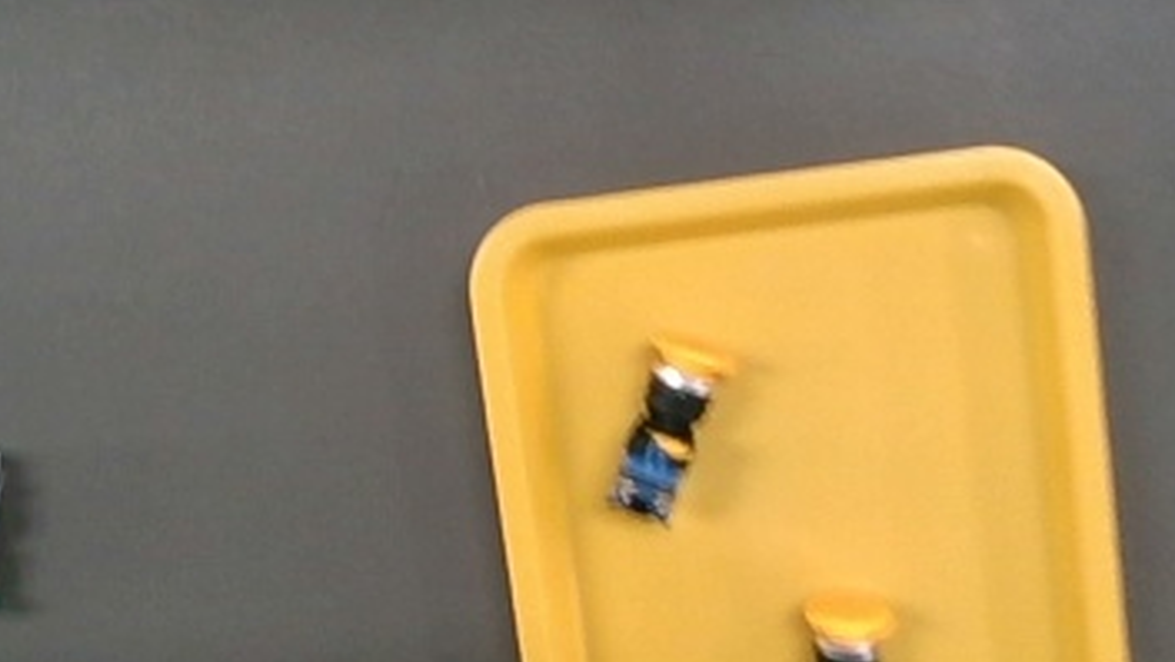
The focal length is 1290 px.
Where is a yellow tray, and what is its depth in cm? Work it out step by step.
Pixel: (903, 440)
Endpoints: (514, 585), (1109, 509)
Size in the image = √((1109 − 514)² + (585 − 509)²) = 600 px
Physical size ≈ 26.7 cm
Depth = focal length × physical size ÷ size in the image = 1290 × 26.7 ÷ 600 = 57.4 cm
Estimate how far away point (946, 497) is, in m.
0.59
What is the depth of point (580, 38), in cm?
58.2
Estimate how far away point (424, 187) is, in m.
0.59
